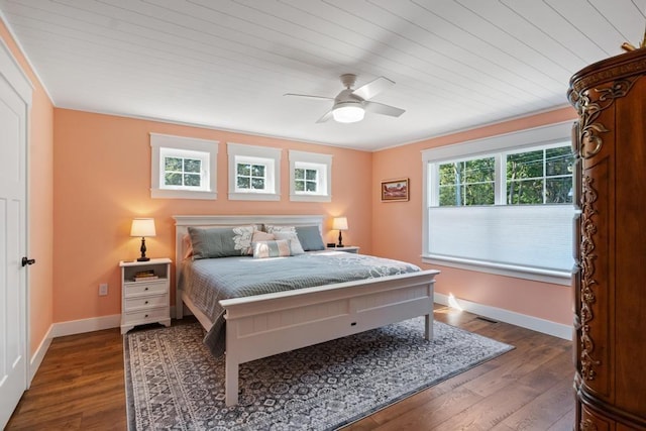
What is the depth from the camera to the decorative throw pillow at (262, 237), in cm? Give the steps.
Edge pixels: (252, 239), (274, 235)
Actual size across the line of sight ~ 27.9 cm
Size in the image = sqrt((274 - 252)**2 + (239 - 235)**2) = 22 px
Focal length ~ 320 px
Distance = focal length * actual size / size in the image = 320 * 27.9 / 22 = 405.8 cm
